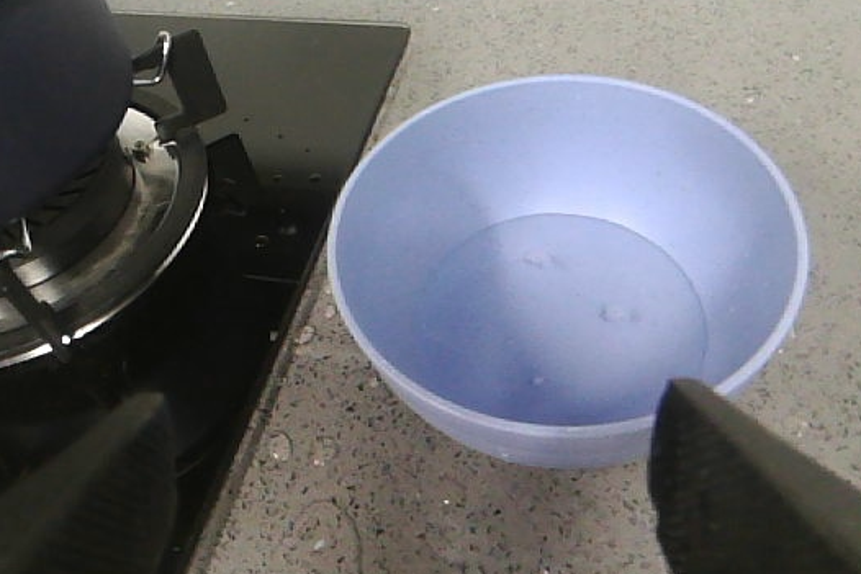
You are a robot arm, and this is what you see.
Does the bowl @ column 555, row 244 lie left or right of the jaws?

Right.

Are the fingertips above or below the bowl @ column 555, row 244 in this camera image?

Below.

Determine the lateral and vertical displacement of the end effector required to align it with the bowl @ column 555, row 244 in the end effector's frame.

5.9 centimetres to the right, 5.1 centimetres down.

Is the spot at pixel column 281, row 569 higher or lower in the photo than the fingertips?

Lower.

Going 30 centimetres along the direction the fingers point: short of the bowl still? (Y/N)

N.

